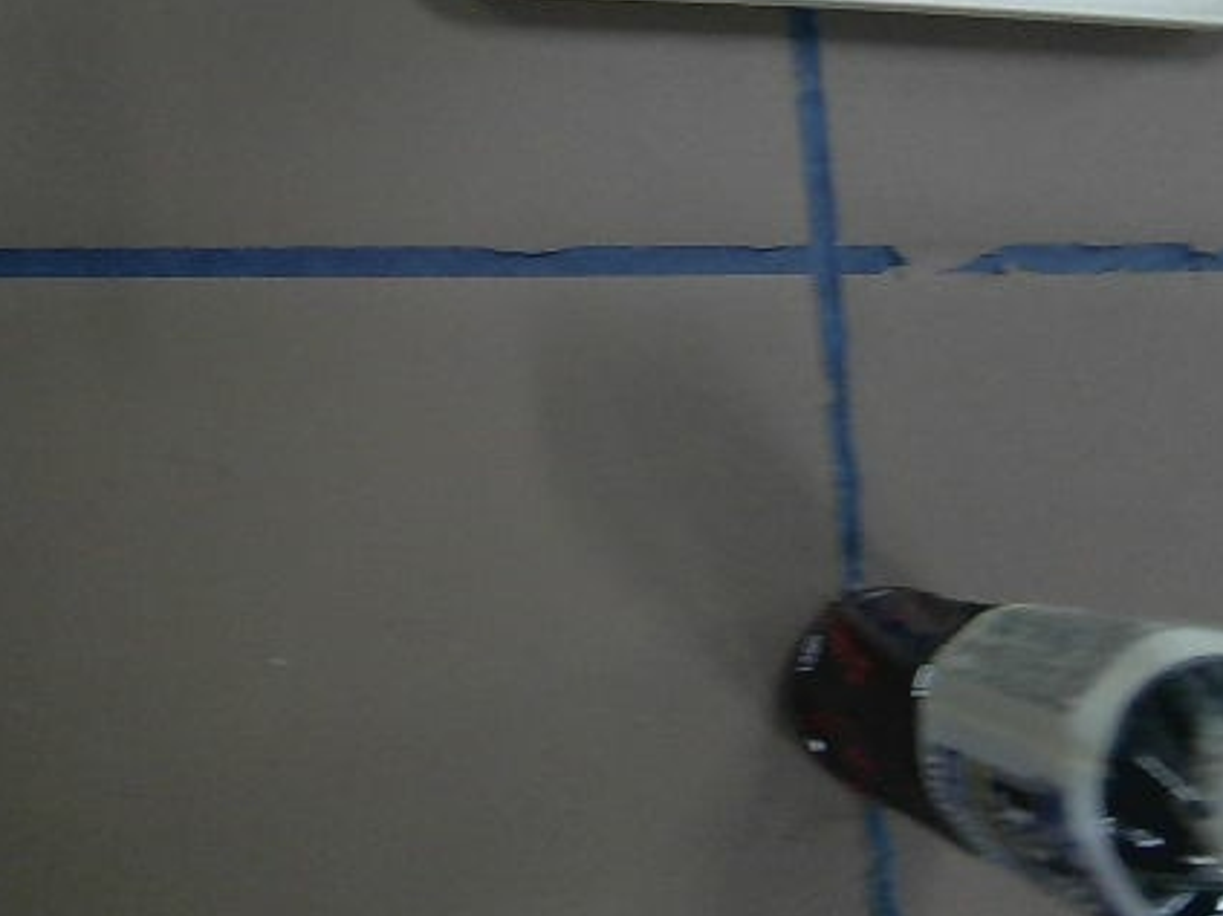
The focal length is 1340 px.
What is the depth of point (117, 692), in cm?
41.0
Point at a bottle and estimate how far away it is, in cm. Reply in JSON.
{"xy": [1172, 775], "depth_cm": 24.0}
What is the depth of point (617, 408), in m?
0.433
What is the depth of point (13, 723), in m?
0.407
